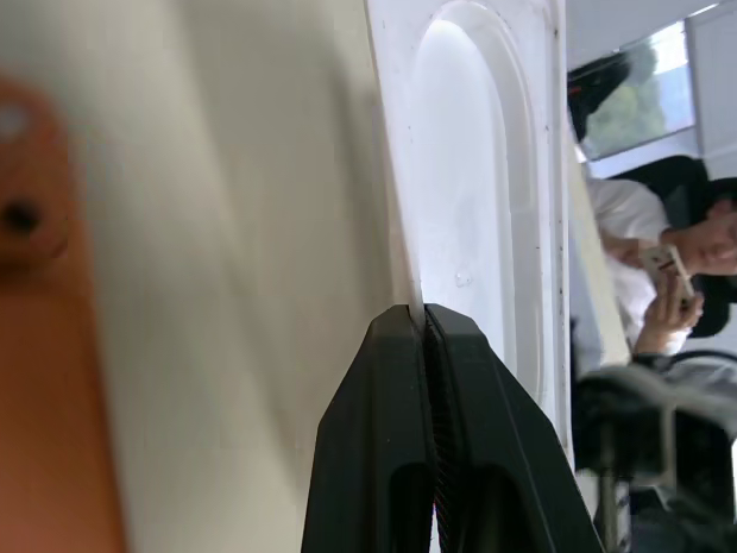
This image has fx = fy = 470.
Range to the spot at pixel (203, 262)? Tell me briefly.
About 138 millimetres.
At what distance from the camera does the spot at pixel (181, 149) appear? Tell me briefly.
Maybe 140 millimetres.
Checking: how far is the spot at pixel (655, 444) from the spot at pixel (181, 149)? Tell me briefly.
Roughly 245 millimetres.
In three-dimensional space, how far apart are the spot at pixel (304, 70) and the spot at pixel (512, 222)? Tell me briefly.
It's about 106 millimetres.
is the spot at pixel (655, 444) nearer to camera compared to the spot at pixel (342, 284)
No
